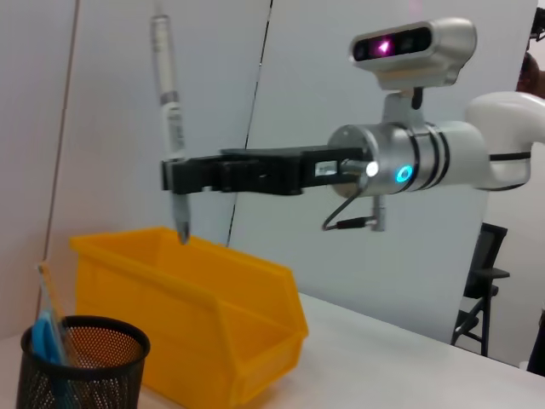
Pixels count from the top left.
<question>I need to know: is the point at x=125, y=134 over 40 inches from the camera?</question>
<answer>Nope.</answer>
<question>Report the depth value at the point at x=161, y=236. Use a full sentence.</question>
<answer>From where the picture was taken, the point at x=161, y=236 is about 24.8 inches away.</answer>
<question>Which is nearer to the camera, would you say: the point at x=476, y=305 or the point at x=72, y=240? Use a full sentence.</question>
<answer>Comparing the point at x=476, y=305 with the point at x=72, y=240, the nearer to the camera is the point at x=72, y=240.</answer>
<question>how far the point at x=161, y=236 from the point at x=125, y=134
Use a full sentence.</question>
<answer>The point at x=161, y=236 and the point at x=125, y=134 are 5.2 inches apart.</answer>
<question>Is it more than 20 inches from the camera to the point at x=356, y=291?</question>
<answer>Yep.</answer>
<question>distance camera the point at x=533, y=239
Use a full sentence.</question>
<answer>In camera coordinates, the point at x=533, y=239 has a depth of 95.2 inches.</answer>
